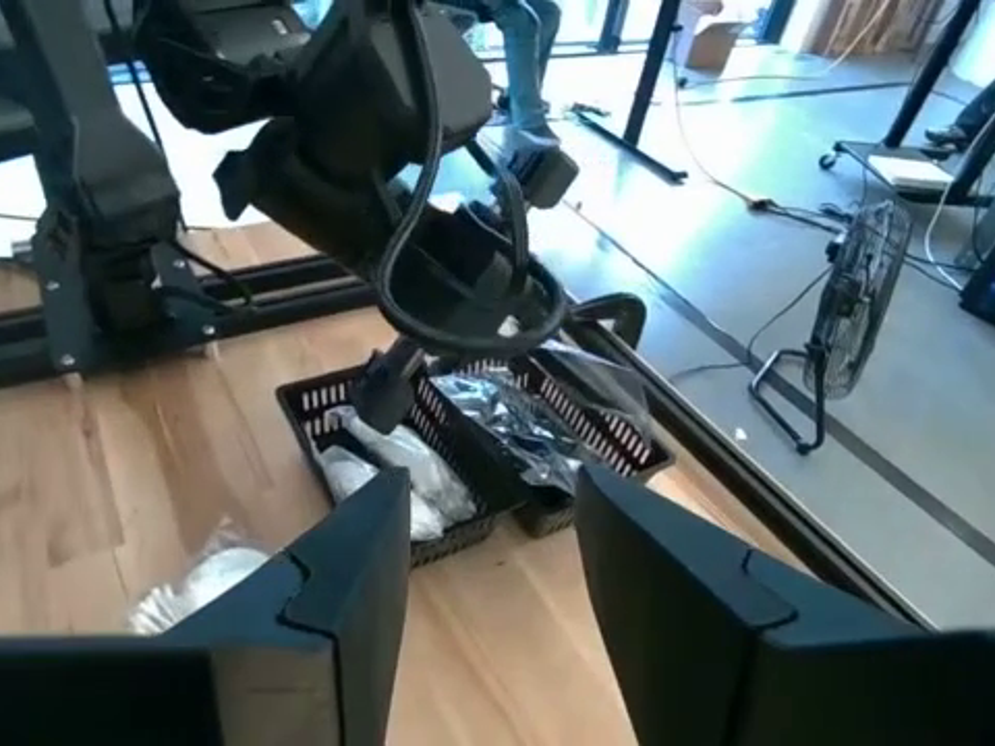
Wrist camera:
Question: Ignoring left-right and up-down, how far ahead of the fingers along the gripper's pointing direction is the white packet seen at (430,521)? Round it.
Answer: The white packet seen at (430,521): 0.24 meters.

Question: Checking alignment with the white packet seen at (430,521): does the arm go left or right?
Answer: Left, as far as I can tell.

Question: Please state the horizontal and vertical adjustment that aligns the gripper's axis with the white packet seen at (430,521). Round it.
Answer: Go 0.02 meters left and 0.16 meters down.

